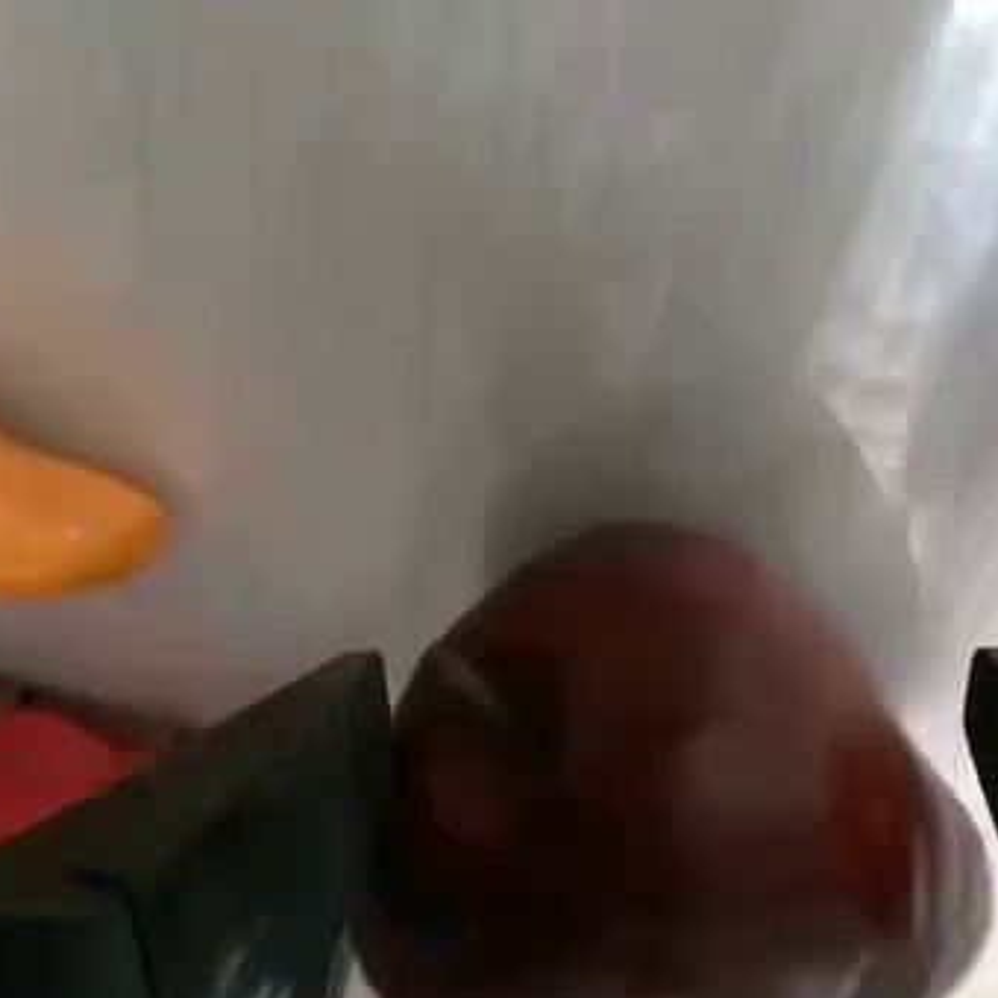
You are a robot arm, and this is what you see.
- Estimate the distance between the fingertips and the dark purple round at x=664, y=793. (Unit: cm)
- 1.7 cm
